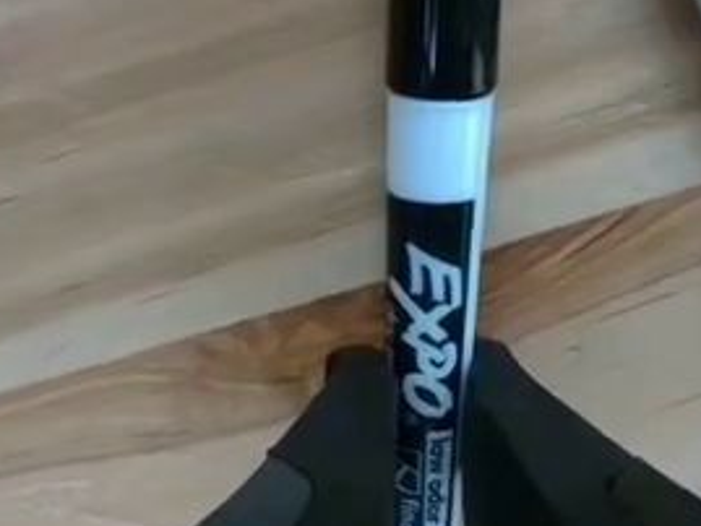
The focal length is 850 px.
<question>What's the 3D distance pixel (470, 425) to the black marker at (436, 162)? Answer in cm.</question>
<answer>Estimated: 2.8cm.</answer>
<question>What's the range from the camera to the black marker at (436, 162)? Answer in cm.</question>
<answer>Roughly 8.6cm from the viewpoint.</answer>
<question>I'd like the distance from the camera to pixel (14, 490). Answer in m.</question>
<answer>Roughly 0.105m from the viewpoint.</answer>
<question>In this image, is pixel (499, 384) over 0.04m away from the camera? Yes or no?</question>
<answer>Yes</answer>
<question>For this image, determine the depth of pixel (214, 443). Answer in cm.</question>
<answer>Roughly 10.3cm from the viewpoint.</answer>
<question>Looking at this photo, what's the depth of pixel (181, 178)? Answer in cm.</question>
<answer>That's 9.1cm.</answer>
